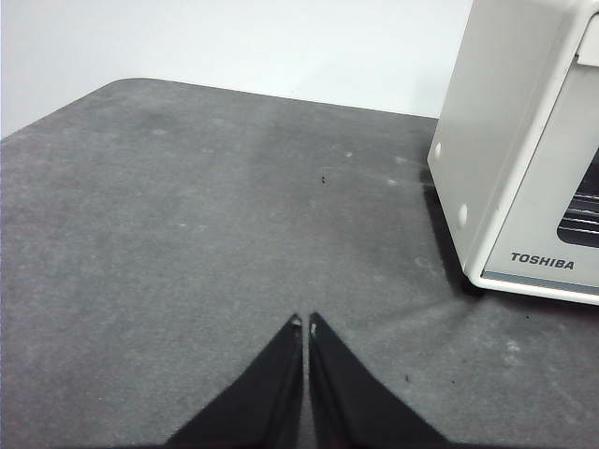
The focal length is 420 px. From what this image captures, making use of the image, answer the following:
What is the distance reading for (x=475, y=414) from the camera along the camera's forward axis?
0.242m

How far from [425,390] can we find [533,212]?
12.7cm

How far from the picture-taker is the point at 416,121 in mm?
676

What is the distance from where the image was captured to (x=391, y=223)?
0.406 m

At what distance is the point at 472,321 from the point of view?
30.4 centimetres

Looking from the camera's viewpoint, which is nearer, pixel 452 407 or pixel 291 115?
pixel 452 407

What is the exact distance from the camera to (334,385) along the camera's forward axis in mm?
80

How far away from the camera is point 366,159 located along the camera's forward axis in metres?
0.528

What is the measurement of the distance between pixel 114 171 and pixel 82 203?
6.5 cm

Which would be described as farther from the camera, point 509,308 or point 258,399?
point 509,308

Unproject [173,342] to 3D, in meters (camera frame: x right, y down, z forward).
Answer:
(-0.081, 0.072, 0.261)

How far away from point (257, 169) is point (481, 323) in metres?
0.278

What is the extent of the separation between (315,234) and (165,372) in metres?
0.178

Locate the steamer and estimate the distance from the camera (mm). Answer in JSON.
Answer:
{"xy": [524, 151], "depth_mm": 243}

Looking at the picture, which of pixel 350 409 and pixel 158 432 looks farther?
pixel 158 432

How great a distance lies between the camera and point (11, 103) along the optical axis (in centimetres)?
74.2

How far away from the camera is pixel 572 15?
0.677 feet

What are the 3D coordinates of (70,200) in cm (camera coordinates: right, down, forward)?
(-21.0, -2.2, 38.1)
